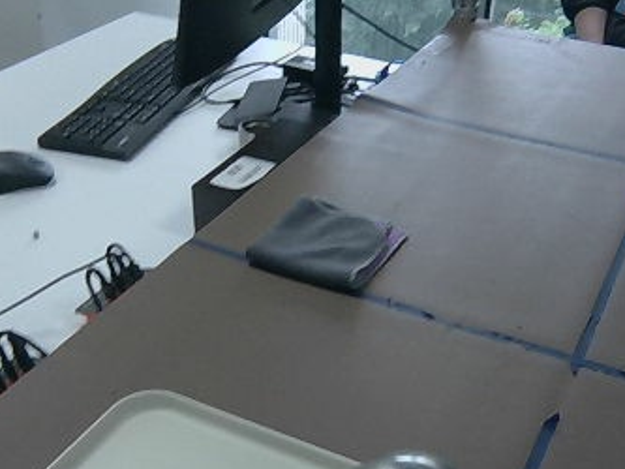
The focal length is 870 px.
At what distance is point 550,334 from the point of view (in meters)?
0.763

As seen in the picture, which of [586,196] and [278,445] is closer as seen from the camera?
[278,445]

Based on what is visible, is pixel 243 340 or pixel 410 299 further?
pixel 410 299

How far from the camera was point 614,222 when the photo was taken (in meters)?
0.929

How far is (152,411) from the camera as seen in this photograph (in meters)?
0.676

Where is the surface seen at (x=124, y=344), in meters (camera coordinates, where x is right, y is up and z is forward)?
(-0.161, -0.095, 0.754)

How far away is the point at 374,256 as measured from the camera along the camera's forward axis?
33.63 inches

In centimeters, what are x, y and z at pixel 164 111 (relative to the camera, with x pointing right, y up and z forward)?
(-23.0, 19.1, 138.4)

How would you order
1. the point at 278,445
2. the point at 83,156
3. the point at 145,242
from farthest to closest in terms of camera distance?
1. the point at 83,156
2. the point at 145,242
3. the point at 278,445

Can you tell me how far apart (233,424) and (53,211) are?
1.935 ft

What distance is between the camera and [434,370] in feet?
2.365

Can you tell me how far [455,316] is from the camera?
2.585 feet

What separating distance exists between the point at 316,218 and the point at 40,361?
316mm

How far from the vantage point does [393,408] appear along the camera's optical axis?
683 mm

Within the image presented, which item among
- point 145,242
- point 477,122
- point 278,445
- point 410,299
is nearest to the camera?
point 278,445

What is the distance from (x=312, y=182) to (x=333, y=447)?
0.423 meters

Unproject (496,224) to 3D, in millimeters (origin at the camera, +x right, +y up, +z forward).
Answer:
(196, 11, 926)

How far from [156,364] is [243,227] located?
23.2cm

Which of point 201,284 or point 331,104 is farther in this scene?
point 331,104

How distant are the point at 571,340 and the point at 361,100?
1.826ft

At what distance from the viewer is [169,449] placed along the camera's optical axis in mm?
642

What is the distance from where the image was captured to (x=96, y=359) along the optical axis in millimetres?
736

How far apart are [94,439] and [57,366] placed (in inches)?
4.08
